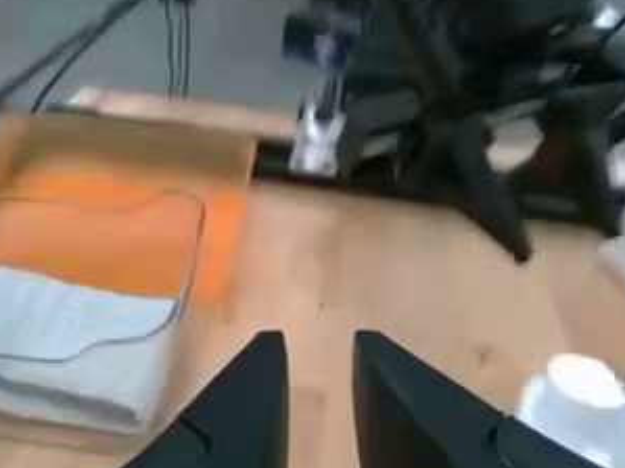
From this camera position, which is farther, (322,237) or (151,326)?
(322,237)

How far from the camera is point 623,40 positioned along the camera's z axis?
39.1 centimetres

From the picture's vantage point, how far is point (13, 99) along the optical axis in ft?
9.029

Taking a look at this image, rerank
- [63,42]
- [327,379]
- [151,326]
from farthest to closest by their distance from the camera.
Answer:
[63,42], [327,379], [151,326]

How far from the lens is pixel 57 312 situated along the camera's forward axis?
44.6cm

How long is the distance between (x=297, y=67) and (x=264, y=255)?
9.355 feet

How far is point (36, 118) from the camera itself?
0.656m

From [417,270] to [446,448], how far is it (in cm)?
55.6

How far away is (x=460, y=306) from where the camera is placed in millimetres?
586

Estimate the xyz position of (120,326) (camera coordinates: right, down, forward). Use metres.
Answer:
(-0.128, 0.062, 0.438)

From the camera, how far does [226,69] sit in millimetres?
3215

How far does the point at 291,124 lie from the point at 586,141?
1.607 feet

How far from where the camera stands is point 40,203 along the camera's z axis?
525 mm

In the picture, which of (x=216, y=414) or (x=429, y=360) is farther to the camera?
(x=429, y=360)

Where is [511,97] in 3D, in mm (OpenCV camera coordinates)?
(106, -74, 376)

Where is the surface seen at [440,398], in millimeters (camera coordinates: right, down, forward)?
(15, 19, 81)

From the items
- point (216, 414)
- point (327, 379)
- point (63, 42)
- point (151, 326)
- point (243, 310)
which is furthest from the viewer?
point (63, 42)

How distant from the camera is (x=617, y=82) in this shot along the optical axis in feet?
1.274

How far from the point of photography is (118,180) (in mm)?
678

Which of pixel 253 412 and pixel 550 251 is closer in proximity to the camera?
pixel 253 412

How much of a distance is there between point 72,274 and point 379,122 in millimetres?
315

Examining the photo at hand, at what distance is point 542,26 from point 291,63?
10.209ft

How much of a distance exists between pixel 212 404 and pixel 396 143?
0.300 meters
